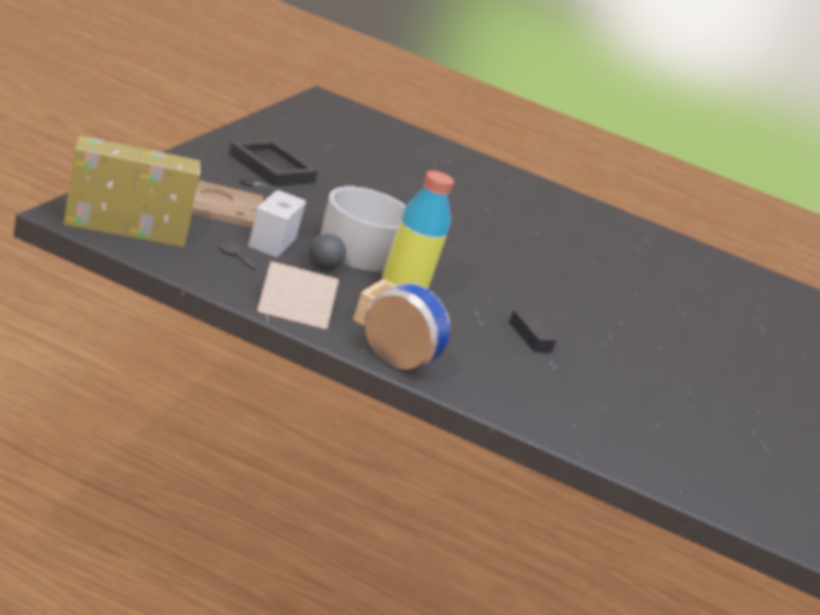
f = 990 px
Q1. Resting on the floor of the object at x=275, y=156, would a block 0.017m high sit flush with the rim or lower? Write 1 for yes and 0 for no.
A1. 0

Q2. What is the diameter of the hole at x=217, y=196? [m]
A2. approx. 0.041m

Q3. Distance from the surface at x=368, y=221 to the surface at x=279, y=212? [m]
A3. approx. 0.162m

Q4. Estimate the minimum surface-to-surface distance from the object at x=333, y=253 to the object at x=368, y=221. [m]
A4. approx. 0.010m

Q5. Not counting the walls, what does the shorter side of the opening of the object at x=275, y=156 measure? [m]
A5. approx. 0.058m

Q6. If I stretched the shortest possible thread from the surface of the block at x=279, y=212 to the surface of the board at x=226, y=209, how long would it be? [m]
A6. approx. 0.008m

